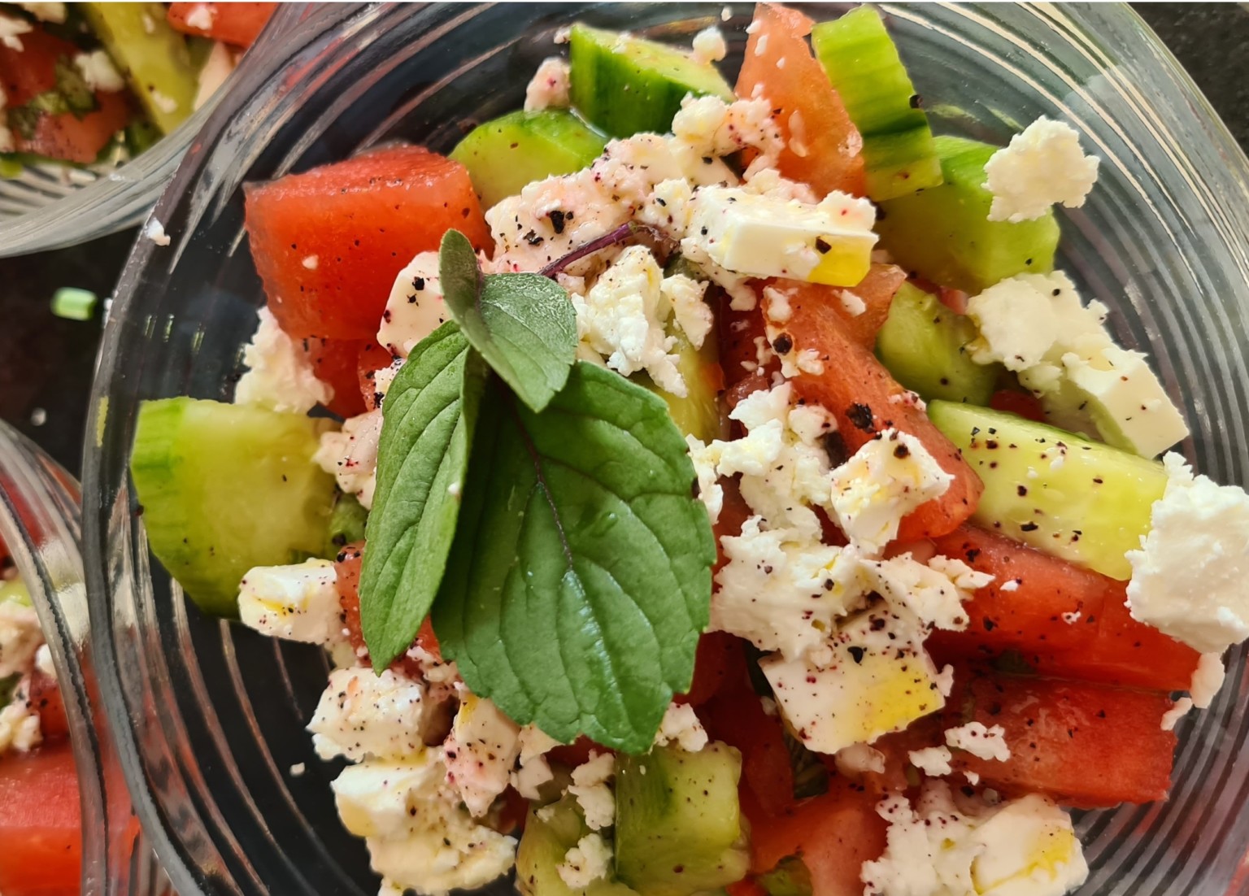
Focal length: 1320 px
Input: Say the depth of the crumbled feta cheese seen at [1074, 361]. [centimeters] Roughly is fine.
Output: Around 15 centimeters.
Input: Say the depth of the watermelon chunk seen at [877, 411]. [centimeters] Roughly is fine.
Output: Around 14 centimeters.
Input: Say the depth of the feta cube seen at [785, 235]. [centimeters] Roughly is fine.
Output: Around 14 centimeters.
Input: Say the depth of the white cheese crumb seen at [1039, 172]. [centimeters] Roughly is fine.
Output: Around 15 centimeters.
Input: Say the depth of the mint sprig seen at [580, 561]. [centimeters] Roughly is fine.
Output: Around 14 centimeters.
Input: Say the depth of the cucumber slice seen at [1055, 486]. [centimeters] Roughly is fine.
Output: Around 14 centimeters.
